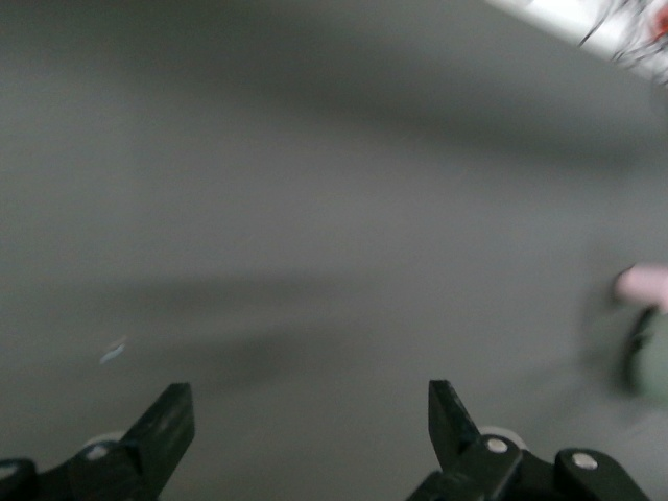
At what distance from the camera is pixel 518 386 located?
0.672 meters

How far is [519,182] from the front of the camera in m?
0.614

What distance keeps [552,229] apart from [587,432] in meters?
0.456

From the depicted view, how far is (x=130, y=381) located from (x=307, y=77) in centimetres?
33.9

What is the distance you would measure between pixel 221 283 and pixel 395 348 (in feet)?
0.799

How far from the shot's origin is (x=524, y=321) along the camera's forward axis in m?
0.661

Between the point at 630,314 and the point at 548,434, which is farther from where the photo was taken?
the point at 630,314

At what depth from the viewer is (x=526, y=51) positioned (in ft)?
1.942

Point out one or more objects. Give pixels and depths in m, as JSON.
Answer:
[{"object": "cup", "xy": [644, 284], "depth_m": 0.838}]

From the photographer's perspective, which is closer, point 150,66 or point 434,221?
point 150,66

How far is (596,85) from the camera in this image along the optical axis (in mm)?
696

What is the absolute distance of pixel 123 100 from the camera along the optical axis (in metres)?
0.333

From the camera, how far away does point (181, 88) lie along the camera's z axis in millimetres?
355

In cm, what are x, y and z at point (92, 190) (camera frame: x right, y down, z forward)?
(-20.1, -5.3, 32.9)

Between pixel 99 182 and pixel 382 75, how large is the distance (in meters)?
0.317

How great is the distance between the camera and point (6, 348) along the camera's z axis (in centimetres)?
31.1

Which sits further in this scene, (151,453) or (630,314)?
(630,314)

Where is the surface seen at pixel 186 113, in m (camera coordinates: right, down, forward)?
(-0.135, -0.126, 0.359)
